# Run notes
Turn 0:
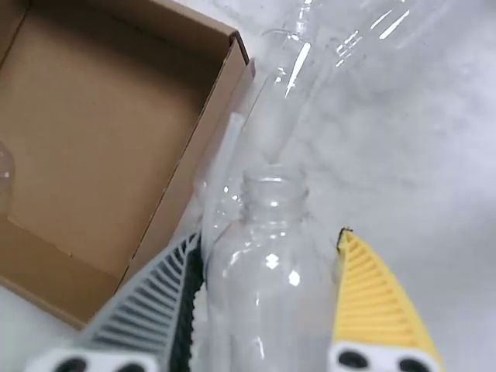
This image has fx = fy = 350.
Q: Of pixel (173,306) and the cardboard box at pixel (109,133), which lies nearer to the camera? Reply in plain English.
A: Weighing pixel (173,306) against the cardboard box at pixel (109,133) for camera distance, the nearer is pixel (173,306).
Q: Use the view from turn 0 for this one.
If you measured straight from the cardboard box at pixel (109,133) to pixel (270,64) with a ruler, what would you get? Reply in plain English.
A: The segment joining the cardboard box at pixel (109,133) and pixel (270,64) has a length of 0.10m.
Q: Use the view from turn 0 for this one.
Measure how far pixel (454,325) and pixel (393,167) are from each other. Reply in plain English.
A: A straight line from pixel (454,325) to pixel (393,167) would be 0.09m long.
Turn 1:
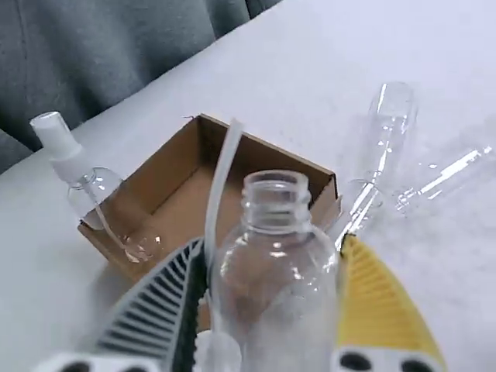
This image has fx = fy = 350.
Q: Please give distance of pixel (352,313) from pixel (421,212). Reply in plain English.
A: The direct distance between pixel (352,313) and pixel (421,212) works out to 0.22m.
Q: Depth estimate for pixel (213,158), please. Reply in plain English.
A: Pixel (213,158) lies at roughly 0.34m from the camera.
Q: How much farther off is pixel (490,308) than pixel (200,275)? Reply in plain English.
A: From the viewpoint, pixel (490,308) is farther than pixel (200,275) by approximately 0.12m.
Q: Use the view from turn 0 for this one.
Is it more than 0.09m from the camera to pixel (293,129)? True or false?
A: true
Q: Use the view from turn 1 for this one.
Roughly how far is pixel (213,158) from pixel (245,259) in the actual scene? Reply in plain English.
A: A straight line from pixel (213,158) to pixel (245,259) would be 0.24m long.
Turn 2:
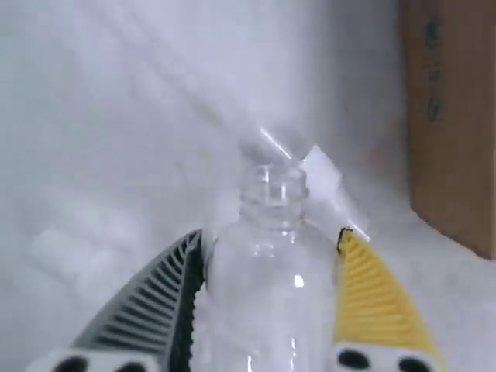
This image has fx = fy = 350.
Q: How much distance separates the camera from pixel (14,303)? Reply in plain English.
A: Along the camera's viewing axis, pixel (14,303) is 0.15m out.
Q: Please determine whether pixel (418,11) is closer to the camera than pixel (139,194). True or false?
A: true
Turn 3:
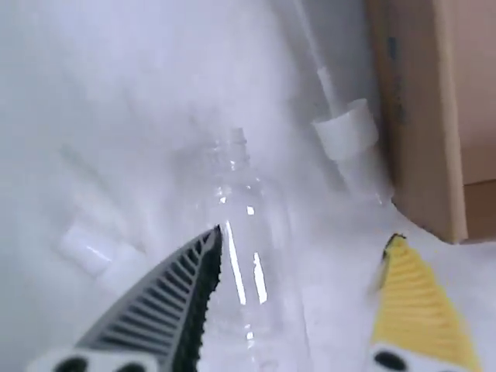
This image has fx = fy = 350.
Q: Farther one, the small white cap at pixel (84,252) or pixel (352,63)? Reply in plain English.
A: Of the small white cap at pixel (84,252) and pixel (352,63), the one sitting further away is the small white cap at pixel (84,252).
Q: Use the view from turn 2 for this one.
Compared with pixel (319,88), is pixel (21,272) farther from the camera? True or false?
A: true
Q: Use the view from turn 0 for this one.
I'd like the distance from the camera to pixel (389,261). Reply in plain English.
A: Pixel (389,261) lies at roughly 0.19m from the camera.
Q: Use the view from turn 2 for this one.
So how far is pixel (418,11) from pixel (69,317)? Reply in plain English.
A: Measured point to point, pixel (418,11) and pixel (69,317) are 0.18m apart.
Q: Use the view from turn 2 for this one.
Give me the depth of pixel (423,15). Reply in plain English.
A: Relative to the camera, pixel (423,15) sits at a depth of 0.10m.
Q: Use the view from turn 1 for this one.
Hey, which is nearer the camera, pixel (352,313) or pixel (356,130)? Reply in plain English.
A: Comparing how far pixel (352,313) and pixel (356,130) are from the camera, the nearer is pixel (352,313).
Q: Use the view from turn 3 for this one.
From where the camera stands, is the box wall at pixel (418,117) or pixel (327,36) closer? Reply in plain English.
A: The box wall at pixel (418,117) and pixel (327,36) differ in depth, and the closer of them is the box wall at pixel (418,117).
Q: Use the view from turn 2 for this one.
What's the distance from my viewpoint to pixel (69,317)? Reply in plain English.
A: The distance from the camera to pixel (69,317) is 0.16m.
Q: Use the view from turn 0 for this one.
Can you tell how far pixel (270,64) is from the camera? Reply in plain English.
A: The camera's distance to pixel (270,64) comes out to 0.20m.
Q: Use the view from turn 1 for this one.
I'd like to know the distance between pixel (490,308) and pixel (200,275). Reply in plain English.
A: A string stretched from pixel (490,308) to pixel (200,275) would measure 0.22m.
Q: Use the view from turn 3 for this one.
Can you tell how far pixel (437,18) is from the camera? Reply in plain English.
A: Pixel (437,18) is at a depth of 0.08m.
